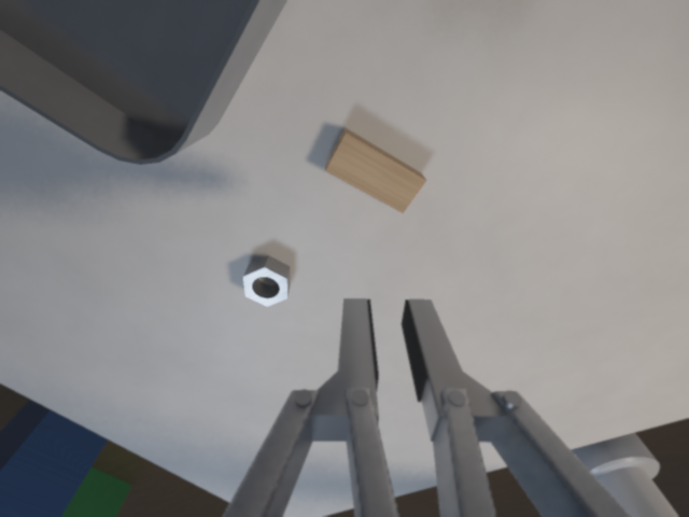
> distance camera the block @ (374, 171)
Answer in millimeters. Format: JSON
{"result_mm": 193}
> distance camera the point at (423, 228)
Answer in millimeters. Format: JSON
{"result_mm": 231}
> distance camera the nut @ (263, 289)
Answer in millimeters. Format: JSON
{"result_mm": 251}
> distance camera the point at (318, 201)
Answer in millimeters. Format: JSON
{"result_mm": 219}
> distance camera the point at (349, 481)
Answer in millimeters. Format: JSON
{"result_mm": 444}
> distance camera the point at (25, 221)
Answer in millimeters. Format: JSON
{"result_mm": 224}
